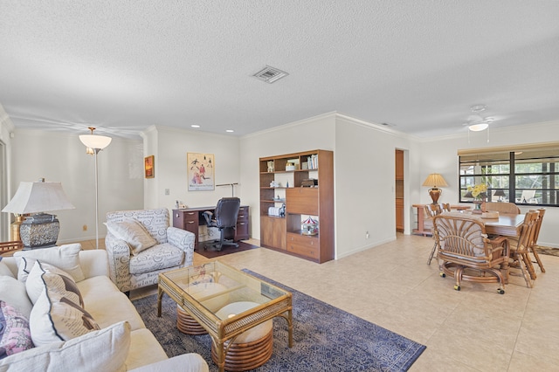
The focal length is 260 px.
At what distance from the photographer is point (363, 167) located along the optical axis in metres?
4.85

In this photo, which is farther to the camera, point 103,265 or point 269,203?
point 269,203

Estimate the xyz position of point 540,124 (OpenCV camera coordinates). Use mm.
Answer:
(4891, -1155, 4938)

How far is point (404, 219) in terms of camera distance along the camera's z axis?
20.9 ft

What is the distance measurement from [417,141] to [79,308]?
694 centimetres

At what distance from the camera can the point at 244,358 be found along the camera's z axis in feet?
5.74

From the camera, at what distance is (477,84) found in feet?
9.99

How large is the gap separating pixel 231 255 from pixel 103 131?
376cm

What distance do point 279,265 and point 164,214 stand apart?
1.84 metres

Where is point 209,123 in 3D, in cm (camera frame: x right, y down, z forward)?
(-130, -115, 486)

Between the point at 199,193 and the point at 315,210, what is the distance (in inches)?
107

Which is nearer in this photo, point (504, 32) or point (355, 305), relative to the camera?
point (504, 32)

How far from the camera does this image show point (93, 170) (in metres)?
6.04

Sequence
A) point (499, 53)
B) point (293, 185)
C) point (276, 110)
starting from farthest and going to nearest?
point (293, 185) > point (276, 110) > point (499, 53)

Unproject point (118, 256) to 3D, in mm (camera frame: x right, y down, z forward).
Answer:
(-1717, 749, 2805)

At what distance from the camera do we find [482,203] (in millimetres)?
4031

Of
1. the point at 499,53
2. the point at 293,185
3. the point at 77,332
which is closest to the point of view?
the point at 77,332

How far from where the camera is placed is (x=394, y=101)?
12.0ft

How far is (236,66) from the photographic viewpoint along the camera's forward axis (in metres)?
2.56

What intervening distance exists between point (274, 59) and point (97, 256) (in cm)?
244

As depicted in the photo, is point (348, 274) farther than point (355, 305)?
Yes

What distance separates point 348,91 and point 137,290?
3.52m

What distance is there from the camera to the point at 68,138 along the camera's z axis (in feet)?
18.6
